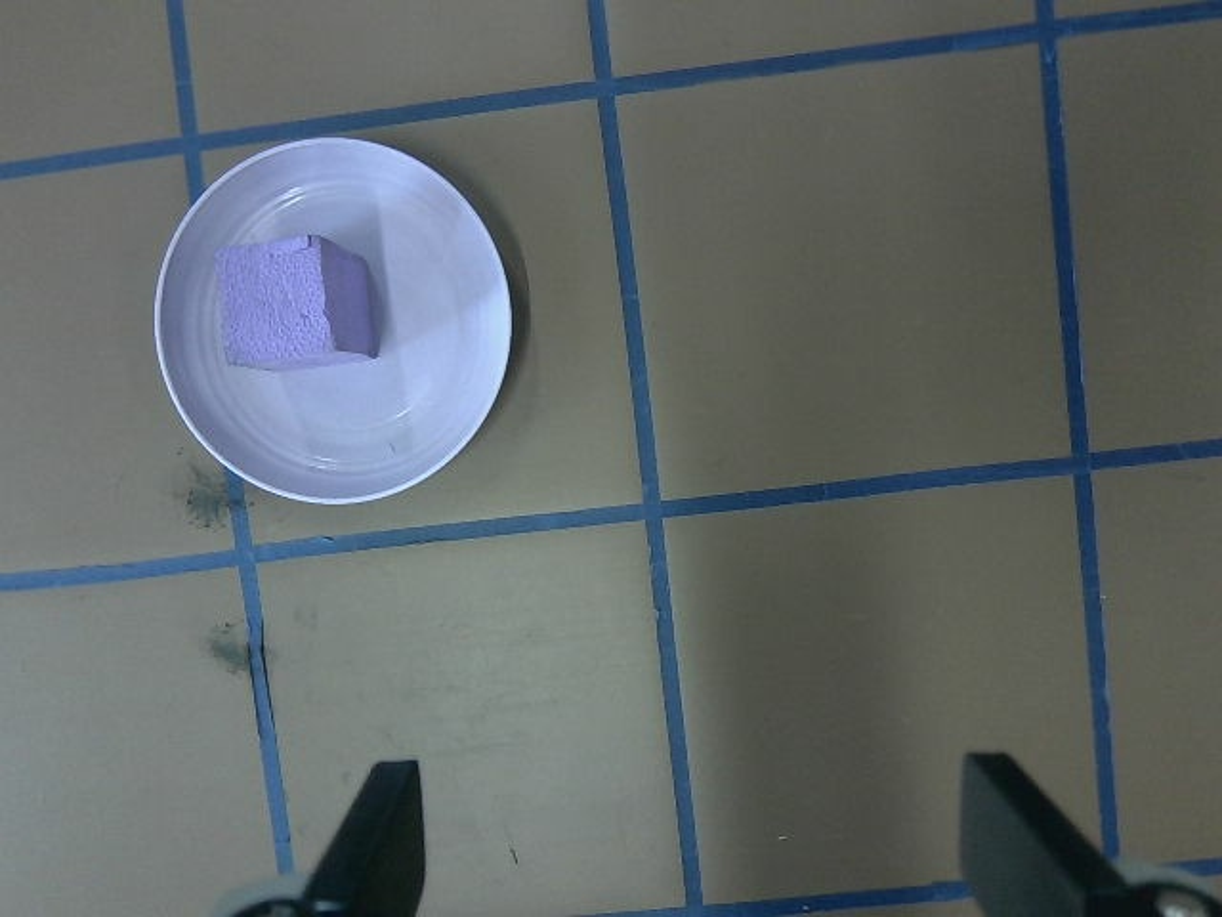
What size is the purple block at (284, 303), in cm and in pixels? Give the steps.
Physical span ~ 7.6 cm
Endpoints: (221, 311), (367, 294)
Span in the image = sqrt((367 - 221)**2 + (311 - 294)**2) = 147 px
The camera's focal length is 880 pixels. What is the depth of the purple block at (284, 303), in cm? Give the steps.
Distance = focal length * physical span / span in the image = 880 * 7.6 / 147 = 45.5 cm
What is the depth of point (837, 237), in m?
0.493
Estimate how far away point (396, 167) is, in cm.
48.5
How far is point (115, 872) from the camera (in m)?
0.533
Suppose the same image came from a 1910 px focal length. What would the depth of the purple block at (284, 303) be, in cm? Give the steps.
Distance = focal length * physical span / span in the image = 1910 * 7.6 / 147 = 98.7 cm
